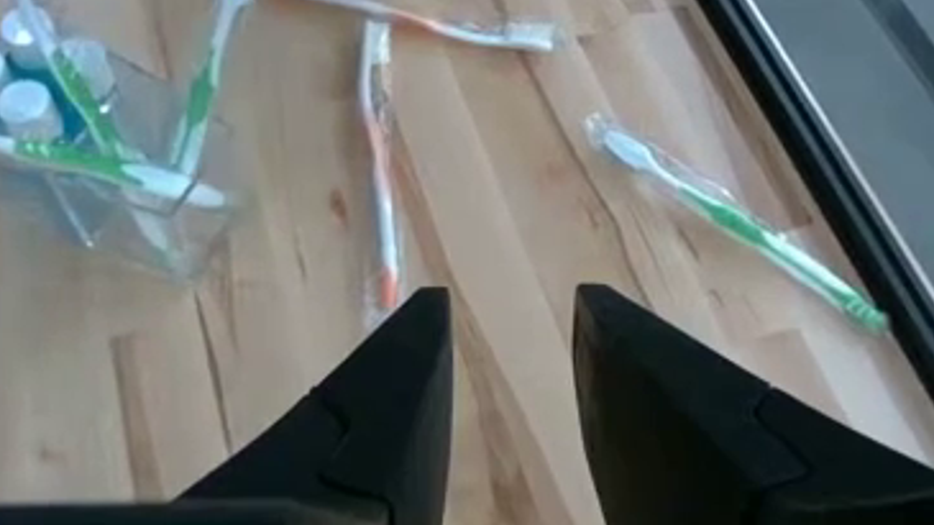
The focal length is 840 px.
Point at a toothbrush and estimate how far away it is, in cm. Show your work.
Position in the image: (704, 198)
Edge pixels: (587, 120), (887, 322)
Size in the image = sqrt((887 - 587)**2 + (322 - 120)**2) = 362 px
Actual size ~ 20.1 cm
Depth = focal length * actual size / size in the image = 840 * 20.1 / 362 = 46.6 cm
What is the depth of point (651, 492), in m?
0.086
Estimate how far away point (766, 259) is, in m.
0.478
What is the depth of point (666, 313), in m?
0.453
